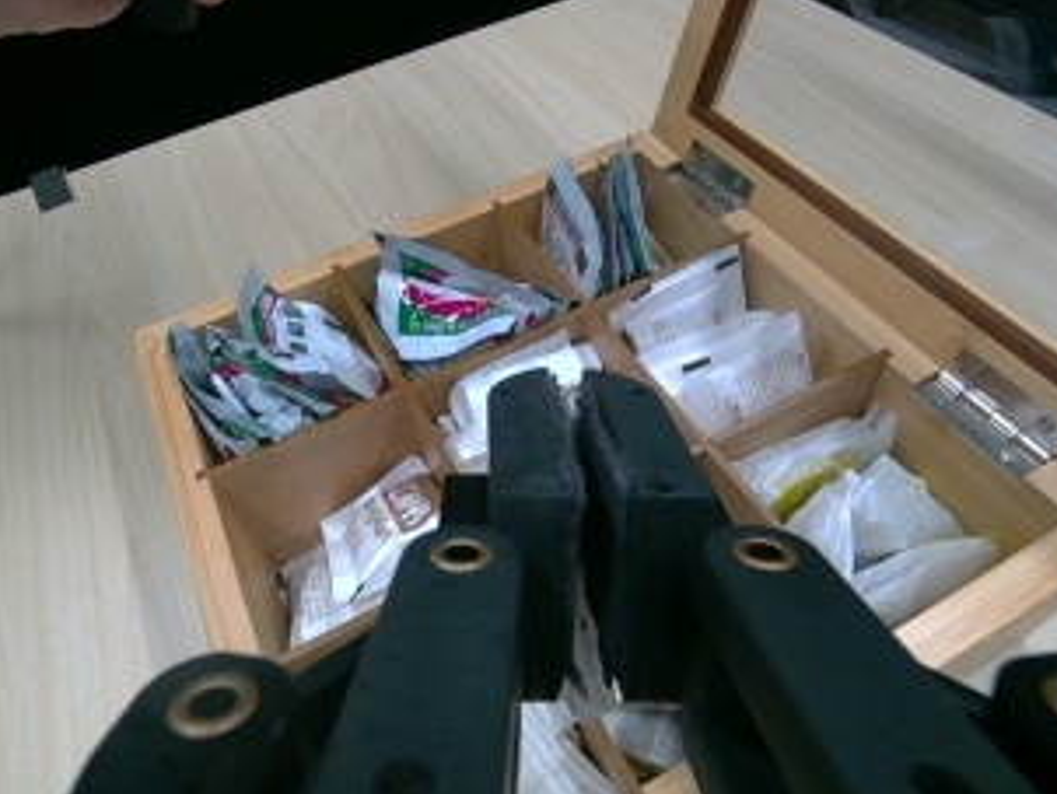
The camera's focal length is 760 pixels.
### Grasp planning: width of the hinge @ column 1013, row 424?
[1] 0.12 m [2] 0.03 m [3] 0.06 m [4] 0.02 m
4

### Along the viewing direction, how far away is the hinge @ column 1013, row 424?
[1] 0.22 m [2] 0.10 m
1

